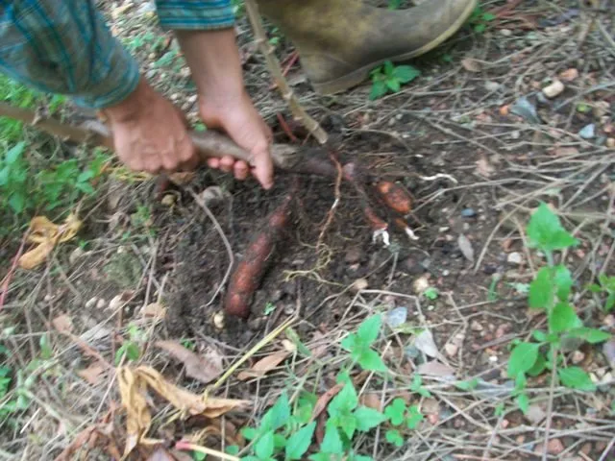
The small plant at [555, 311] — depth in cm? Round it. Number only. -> 113
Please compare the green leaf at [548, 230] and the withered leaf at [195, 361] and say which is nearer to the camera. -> green leaf
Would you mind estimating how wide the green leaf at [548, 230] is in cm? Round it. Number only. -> 4
